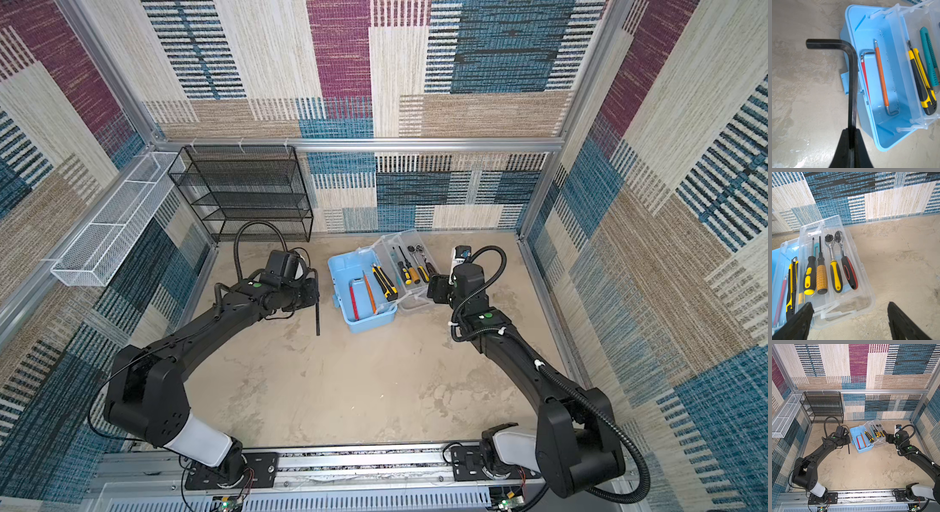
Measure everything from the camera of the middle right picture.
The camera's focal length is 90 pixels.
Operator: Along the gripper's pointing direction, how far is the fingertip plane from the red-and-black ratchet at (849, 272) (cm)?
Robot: 9.1 cm from the fingertips.
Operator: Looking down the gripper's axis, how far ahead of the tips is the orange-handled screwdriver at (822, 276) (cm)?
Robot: Approx. 8.9 cm.
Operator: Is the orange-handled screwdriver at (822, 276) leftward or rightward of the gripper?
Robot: Left, that's it.
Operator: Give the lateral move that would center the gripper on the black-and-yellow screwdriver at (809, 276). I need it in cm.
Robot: Approximately 8.0 cm to the left.
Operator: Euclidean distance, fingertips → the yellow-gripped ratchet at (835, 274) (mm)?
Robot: roughly 102 mm
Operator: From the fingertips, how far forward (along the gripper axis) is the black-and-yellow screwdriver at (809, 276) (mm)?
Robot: 91 mm ahead.
